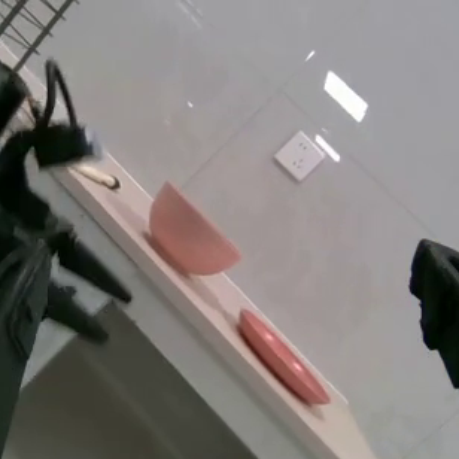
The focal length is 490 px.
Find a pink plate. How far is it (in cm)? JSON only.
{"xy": [273, 356], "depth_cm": 57.6}
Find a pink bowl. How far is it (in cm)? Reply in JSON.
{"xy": [197, 251], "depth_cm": 59.9}
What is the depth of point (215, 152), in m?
1.163
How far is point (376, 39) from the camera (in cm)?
109.5
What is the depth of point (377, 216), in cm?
108.2
